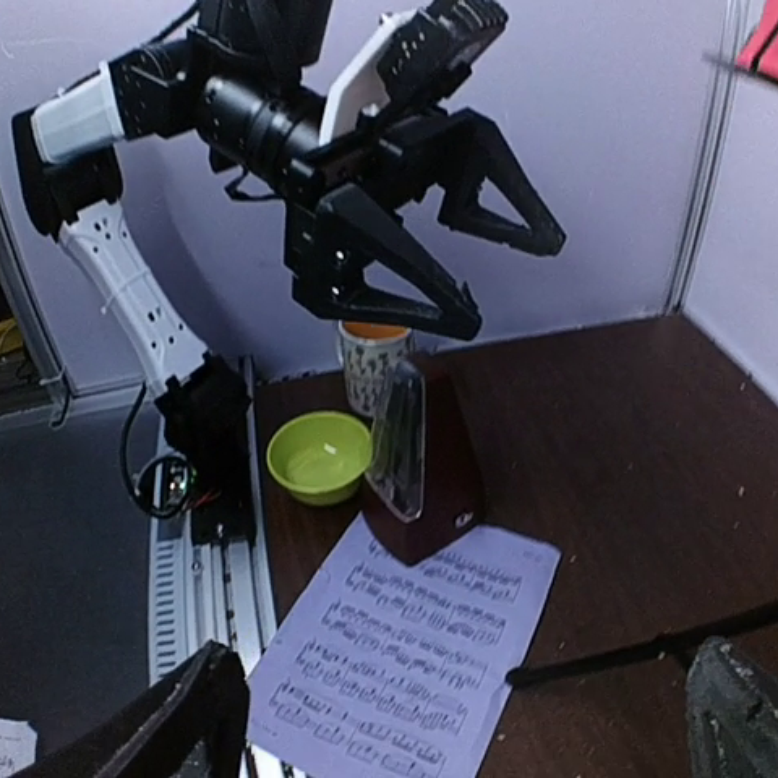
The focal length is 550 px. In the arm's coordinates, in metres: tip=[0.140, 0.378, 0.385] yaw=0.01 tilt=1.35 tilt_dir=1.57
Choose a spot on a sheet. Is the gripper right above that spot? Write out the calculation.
Sheet: at (378, 676)
Going straight down, the gripper lands: below the image
Offset right in the image ≈ -0.054 m
Offset up in the image ≈ 0.151 m
Image right, in the arm's axes = (cos(yaw), sin(yaw)) = (cos(0.01), sin(0.01)) = (1.000, 0.010)
Image up, in the arm's axes = (-sin(yaw), cos(yaw)) = (-0.010, 1.000)
Move = offset right × image right + offset up × image up = -0.054 × (1.000, 0.010) + 0.151 × (-0.010, 1.000) = (-0.056, 0.150) m
Target = tip + move = (0.140, 0.378) + (-0.056, 0.150) = (0.084, 0.528) m
Length of the move = √((-0.056)² + 0.150²) = 0.160 m
Lined up (within 0.02 m)? 0.160 ≥ 0.02, so no
